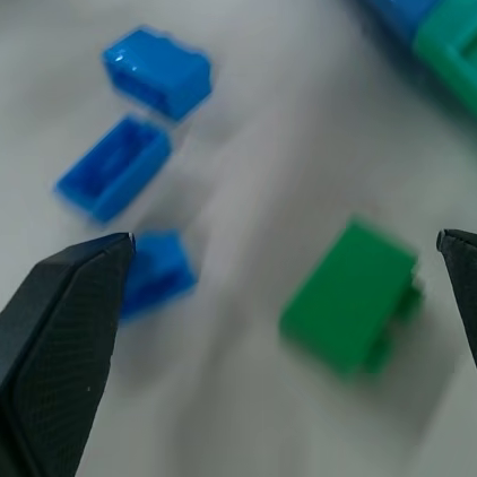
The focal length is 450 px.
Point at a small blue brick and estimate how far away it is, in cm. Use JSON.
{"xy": [154, 69], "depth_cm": 14.6}
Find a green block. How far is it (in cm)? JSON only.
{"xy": [360, 289], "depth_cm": 10.2}
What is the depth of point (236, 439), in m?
0.10
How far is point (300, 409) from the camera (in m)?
0.10
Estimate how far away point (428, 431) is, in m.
0.10
